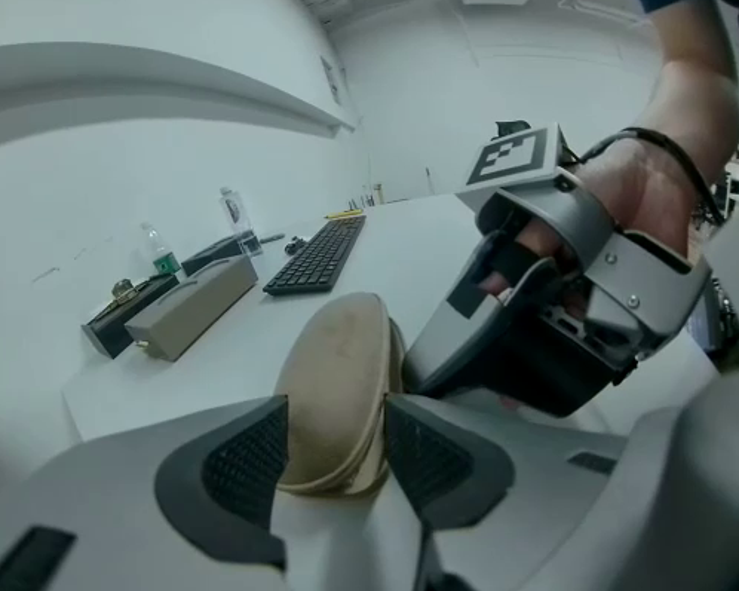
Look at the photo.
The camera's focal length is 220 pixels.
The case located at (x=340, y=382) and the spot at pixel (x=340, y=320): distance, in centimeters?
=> 4.3cm.
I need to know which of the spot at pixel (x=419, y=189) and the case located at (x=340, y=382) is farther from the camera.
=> The spot at pixel (x=419, y=189).
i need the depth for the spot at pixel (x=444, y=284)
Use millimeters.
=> 303mm.
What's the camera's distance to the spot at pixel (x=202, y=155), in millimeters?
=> 624mm.
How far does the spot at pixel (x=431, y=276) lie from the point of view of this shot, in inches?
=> 12.8in.
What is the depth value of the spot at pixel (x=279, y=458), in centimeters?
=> 8.3cm.
